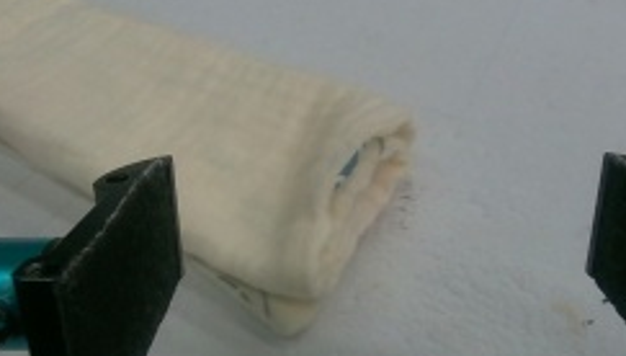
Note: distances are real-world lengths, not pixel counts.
Say how far pixel (398, 42) is from pixel (57, 215). 14.1 centimetres
what is distance between pixel (186, 104) and pixel (320, 267) 7.3 centimetres
Relative to pixel (395, 331), how far back does pixel (186, 104) sit? 3.2 centimetres
Which object has the greater depth, pixel (57, 215) or pixel (398, 42)? Pixel (398, 42)
If I drew a straight line from pixel (418, 70) to pixel (27, 187), how long would it be? 14.3 centimetres
